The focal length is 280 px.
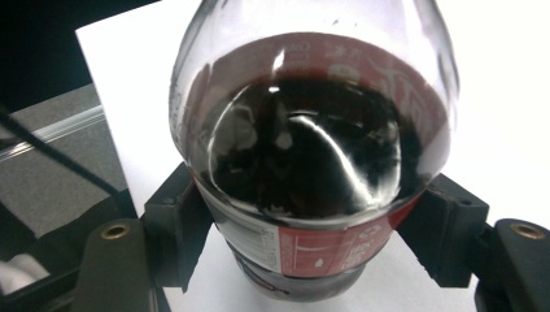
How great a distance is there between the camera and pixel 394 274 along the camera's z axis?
6.67 inches

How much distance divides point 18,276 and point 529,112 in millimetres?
460

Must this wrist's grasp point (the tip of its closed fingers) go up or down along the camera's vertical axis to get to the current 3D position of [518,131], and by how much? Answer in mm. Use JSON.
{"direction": "up", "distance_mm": 25}

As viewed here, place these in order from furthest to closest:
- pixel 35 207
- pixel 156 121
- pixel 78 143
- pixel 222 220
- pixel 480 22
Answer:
pixel 78 143, pixel 35 207, pixel 480 22, pixel 156 121, pixel 222 220

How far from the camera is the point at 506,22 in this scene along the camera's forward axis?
0.990 ft

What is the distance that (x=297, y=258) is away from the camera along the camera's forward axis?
64mm

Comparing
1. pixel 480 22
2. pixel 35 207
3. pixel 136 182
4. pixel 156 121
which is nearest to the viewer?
pixel 136 182

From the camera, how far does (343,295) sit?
16.6cm

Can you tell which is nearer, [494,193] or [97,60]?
[494,193]

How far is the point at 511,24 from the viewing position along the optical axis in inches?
11.77

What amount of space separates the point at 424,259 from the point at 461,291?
11.2 cm

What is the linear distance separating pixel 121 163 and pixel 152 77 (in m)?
0.109

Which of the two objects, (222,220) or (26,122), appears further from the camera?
(26,122)

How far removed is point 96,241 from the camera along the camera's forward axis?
62 mm

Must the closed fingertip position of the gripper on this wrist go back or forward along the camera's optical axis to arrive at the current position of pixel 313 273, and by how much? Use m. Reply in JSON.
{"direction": "back", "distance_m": 0.042}

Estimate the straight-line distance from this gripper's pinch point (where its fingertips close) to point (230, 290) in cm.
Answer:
10.8

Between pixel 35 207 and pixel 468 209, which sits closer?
pixel 468 209

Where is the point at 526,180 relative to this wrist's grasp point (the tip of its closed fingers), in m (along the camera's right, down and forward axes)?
(0.163, 0.010, 0.079)

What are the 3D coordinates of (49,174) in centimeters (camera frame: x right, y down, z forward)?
(-103.6, 8.8, 129.0)

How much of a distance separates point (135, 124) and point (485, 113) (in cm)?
30.7

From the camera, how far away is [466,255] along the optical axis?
0.073 metres

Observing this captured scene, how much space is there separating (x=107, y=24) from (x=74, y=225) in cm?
26.6

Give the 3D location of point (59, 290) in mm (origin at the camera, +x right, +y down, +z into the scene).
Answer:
(-46, 29, 59)

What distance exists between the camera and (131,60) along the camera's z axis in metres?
0.326

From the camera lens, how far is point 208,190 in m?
0.059

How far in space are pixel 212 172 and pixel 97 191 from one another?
54.56 inches

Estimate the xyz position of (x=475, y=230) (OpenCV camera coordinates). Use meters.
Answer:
(0.051, 0.019, 0.071)
